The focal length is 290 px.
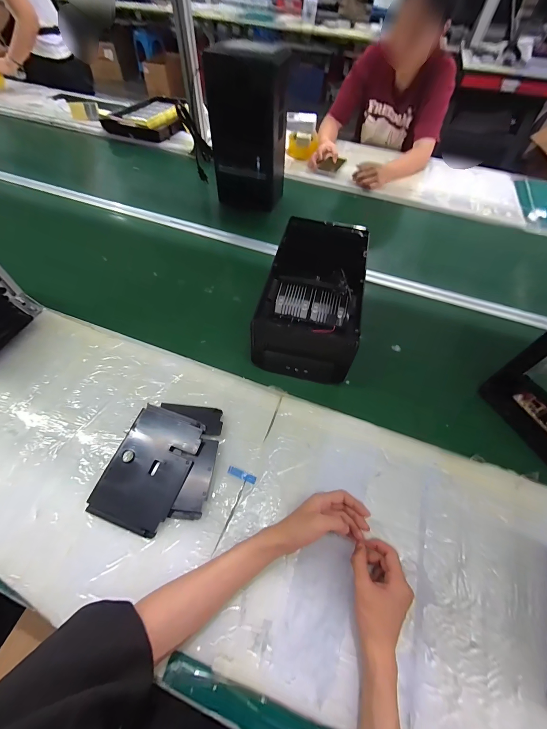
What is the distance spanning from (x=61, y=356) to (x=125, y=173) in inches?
41.84

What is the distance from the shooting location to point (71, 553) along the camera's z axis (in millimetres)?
431

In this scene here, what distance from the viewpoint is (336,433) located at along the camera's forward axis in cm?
53.5

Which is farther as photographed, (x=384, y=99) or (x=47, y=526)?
(x=384, y=99)

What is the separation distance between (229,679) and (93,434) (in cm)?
41.1

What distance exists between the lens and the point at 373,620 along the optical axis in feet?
1.180

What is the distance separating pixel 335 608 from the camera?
1.339 ft

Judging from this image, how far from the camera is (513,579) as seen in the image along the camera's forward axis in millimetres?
427

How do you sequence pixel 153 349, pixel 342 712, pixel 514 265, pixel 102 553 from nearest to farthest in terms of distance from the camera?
pixel 342 712 → pixel 102 553 → pixel 153 349 → pixel 514 265

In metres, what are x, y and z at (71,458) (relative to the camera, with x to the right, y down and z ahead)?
(-0.344, 0.161, 0.501)

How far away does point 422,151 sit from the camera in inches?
44.63

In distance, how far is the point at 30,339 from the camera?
2.068 feet

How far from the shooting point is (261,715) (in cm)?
36.0

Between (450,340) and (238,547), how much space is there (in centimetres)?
54.1

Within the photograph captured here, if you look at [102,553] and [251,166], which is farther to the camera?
[251,166]

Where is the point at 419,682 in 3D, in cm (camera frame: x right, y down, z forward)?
(18.4, 40.0, 37.0)

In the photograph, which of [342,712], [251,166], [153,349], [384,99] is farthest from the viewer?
[384,99]

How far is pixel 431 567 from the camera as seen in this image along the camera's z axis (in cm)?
43.0

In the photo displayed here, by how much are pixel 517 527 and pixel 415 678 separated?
26.5cm

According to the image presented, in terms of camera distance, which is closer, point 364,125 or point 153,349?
point 153,349

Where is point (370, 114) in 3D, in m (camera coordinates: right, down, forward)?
(0.405, -1.039, 1.223)

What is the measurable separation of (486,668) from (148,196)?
1.727 meters

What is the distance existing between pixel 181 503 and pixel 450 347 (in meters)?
0.580
